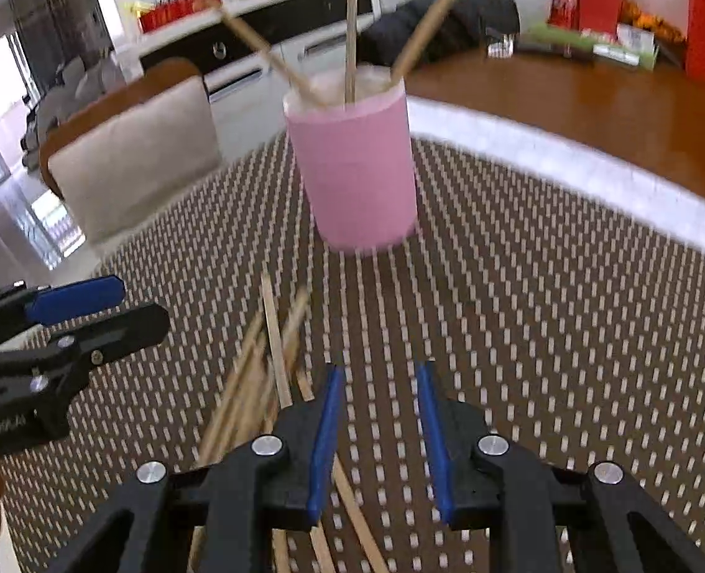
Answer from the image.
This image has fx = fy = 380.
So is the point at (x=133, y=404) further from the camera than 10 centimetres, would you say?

Yes

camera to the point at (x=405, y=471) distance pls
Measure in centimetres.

The depth is 17.4 centimetres.

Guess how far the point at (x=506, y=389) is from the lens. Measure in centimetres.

I'd say 19.1 centimetres.

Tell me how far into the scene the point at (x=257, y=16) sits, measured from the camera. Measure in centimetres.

That's 92.6 centimetres.

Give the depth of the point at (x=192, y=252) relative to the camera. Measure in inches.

About 12.5 inches.

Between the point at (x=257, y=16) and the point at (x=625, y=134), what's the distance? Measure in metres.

1.061 metres or so.

